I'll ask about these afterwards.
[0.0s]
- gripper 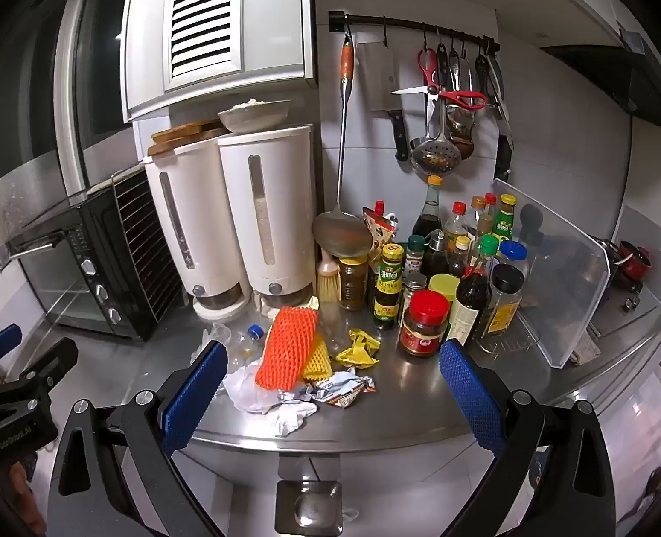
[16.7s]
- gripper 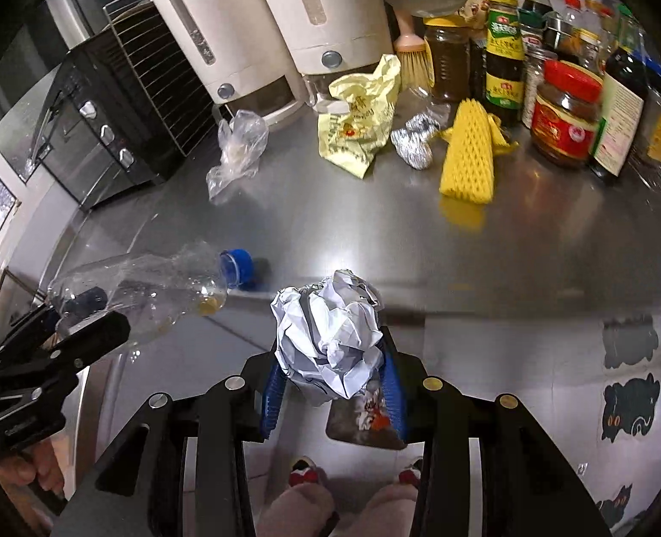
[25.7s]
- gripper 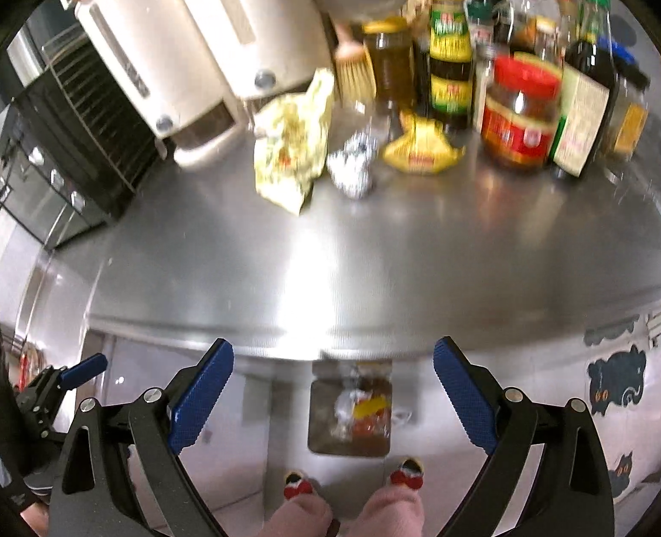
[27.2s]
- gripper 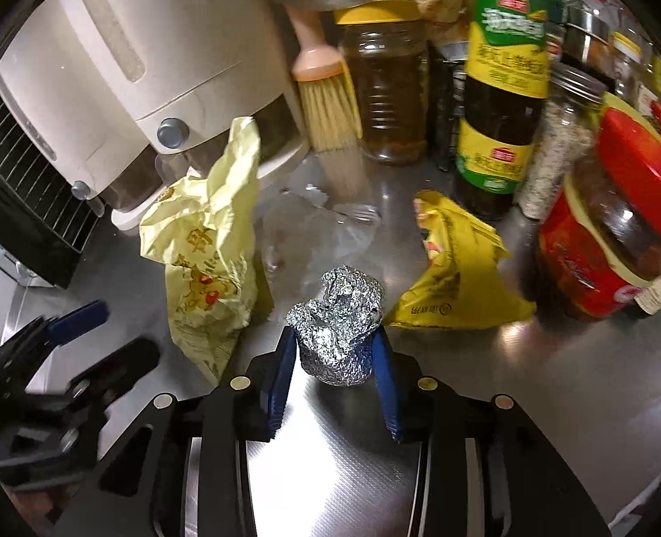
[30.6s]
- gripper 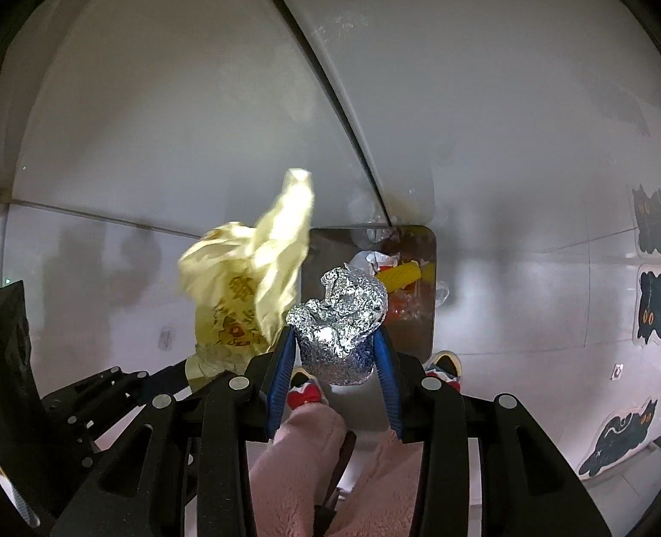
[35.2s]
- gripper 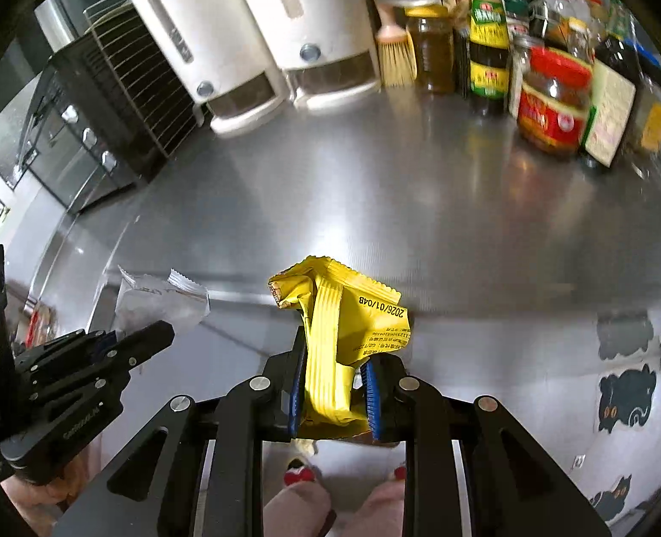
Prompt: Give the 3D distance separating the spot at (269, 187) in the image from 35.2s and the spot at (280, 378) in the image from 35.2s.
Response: Approximately 217 mm.

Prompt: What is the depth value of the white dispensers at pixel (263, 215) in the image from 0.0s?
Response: I'd say 431 mm.

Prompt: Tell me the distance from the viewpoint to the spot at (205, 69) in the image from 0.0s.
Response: It's 355 mm away.

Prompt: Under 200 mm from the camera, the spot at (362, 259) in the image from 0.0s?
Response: nope

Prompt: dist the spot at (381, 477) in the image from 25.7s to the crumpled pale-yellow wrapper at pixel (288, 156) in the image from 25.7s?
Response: Roughly 969 mm.

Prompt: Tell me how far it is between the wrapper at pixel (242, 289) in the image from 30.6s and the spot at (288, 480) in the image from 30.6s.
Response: My estimate is 409 mm.

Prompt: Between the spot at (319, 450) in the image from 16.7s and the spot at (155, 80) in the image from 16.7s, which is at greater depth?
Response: The more distant is the spot at (319, 450) in the image from 16.7s.

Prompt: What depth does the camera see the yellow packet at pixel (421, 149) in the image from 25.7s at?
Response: Roughly 215 mm from the viewpoint.

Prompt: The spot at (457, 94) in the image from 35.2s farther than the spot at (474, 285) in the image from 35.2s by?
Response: That's about 126 mm.

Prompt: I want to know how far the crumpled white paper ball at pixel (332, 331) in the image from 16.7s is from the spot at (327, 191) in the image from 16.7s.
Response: approx 194 mm

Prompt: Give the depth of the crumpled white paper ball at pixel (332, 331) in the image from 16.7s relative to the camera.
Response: Roughly 89 mm from the viewpoint.

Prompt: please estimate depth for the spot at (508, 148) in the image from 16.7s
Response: Roughly 196 mm.

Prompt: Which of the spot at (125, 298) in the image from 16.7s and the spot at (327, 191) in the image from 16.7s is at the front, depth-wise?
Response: It looks like the spot at (125, 298) in the image from 16.7s is nearer.

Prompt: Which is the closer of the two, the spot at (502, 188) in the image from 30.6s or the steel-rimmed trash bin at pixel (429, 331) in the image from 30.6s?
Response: The spot at (502, 188) in the image from 30.6s is nearer.

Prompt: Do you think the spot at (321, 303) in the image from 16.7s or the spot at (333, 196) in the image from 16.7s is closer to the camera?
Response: The spot at (321, 303) in the image from 16.7s, by the look of it.

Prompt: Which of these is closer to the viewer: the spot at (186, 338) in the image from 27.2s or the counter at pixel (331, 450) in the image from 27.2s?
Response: The counter at pixel (331, 450) in the image from 27.2s sits closer.

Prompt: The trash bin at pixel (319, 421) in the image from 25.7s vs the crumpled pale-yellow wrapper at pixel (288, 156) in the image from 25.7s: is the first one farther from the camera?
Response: yep

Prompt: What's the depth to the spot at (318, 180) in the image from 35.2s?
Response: Depth: 245 mm.

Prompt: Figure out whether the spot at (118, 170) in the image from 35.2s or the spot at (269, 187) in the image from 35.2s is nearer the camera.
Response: Looks like the spot at (269, 187) in the image from 35.2s.

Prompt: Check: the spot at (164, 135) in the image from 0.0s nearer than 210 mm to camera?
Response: nope

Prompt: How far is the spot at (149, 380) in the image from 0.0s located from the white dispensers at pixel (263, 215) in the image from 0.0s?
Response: That's roughly 409 mm.

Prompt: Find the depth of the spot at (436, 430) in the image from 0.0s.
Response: The camera is 334 mm from the spot at (436, 430) in the image from 0.0s.

